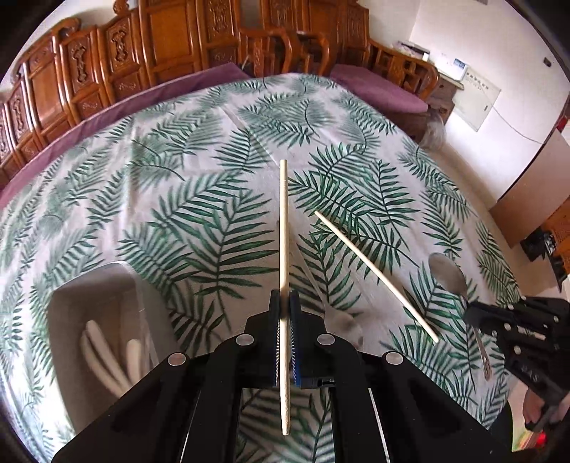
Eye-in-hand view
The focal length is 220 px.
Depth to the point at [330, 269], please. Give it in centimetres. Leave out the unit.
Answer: 20.5
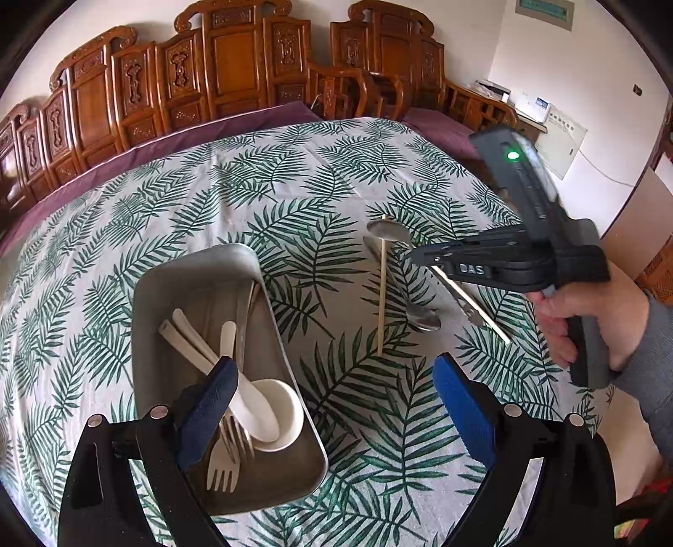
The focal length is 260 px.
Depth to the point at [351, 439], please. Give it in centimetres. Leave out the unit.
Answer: 18.1
